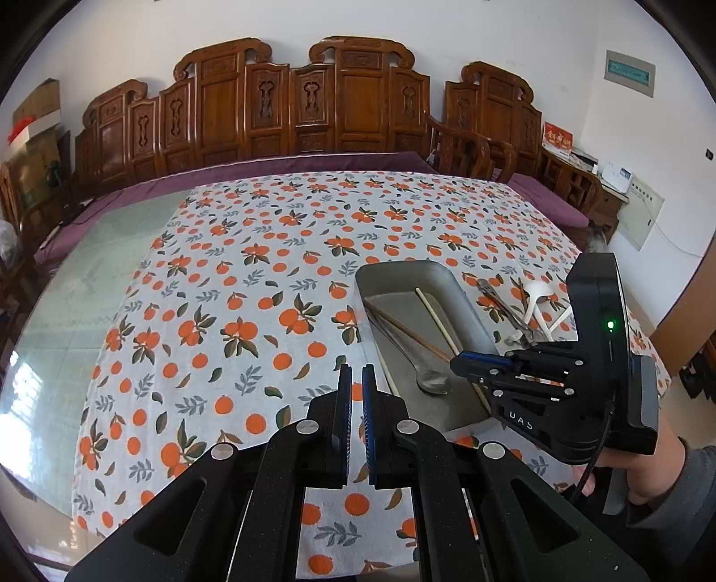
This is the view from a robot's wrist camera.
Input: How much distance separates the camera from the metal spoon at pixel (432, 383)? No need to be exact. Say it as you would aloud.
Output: eleven inches
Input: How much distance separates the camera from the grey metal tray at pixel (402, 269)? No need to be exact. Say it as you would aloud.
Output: thirteen inches
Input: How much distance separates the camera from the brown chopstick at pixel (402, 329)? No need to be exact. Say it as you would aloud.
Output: thirteen inches
